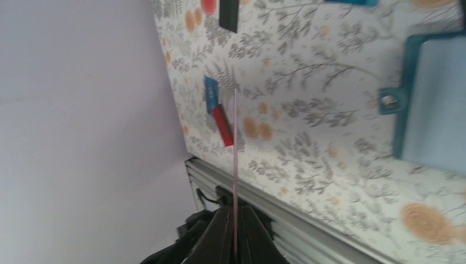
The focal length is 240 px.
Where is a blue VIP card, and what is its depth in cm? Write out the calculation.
Location: (211, 83)
Endpoints: (211, 78), (212, 110)
Span in the image = sqrt((212 - 211)^2 + (110 - 78)^2) = 32 px
Real span: about 6.8 cm
Distance = focal length * real span / span in the image = 240 * 6.8 / 32 = 51.0 cm
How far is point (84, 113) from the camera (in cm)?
59.0
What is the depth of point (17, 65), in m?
0.508
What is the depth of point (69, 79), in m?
0.563
